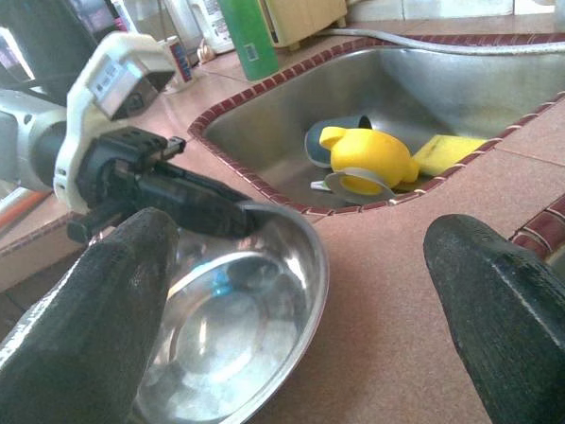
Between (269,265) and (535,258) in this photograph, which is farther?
(269,265)

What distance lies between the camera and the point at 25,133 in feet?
0.783

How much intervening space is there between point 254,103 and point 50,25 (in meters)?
0.425

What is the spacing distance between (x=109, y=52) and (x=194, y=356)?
0.548 feet

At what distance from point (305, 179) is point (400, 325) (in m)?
0.446

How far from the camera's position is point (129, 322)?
71mm

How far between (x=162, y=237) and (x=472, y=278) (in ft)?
0.225

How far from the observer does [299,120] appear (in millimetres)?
633

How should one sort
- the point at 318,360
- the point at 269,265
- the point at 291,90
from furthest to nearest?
the point at 291,90 > the point at 269,265 > the point at 318,360

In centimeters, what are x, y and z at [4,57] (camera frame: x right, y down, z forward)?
(-52.4, -29.1, 69.6)

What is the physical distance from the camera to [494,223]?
0.208 m

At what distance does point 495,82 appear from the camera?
0.436m

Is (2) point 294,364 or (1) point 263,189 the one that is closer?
(2) point 294,364

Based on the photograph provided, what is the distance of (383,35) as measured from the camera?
1.879 ft

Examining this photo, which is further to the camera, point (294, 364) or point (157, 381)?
point (157, 381)

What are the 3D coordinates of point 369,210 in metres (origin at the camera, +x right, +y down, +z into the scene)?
(0.057, -0.001, 0.253)

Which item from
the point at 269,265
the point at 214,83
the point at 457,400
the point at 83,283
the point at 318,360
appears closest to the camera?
the point at 83,283

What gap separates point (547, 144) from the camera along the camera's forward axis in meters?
0.248

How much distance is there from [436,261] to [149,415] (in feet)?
0.534

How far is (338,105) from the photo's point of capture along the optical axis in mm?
643

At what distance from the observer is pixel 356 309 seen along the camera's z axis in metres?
0.193

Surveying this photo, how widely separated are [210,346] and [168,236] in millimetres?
133

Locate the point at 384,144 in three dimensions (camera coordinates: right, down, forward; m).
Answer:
(0.125, -0.085, 0.472)
